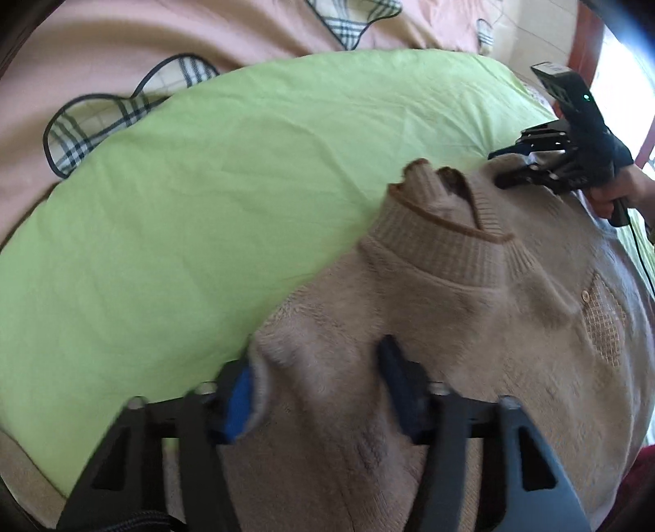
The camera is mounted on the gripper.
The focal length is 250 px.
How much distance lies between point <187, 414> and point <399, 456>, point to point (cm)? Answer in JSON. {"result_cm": 9.1}
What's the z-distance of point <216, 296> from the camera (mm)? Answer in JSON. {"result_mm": 122}
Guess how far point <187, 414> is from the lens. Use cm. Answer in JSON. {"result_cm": 6.1}
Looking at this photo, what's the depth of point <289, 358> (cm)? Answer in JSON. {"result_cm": 10.1}
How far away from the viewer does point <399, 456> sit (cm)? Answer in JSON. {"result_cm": 8.9}
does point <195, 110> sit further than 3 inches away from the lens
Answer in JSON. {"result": true}
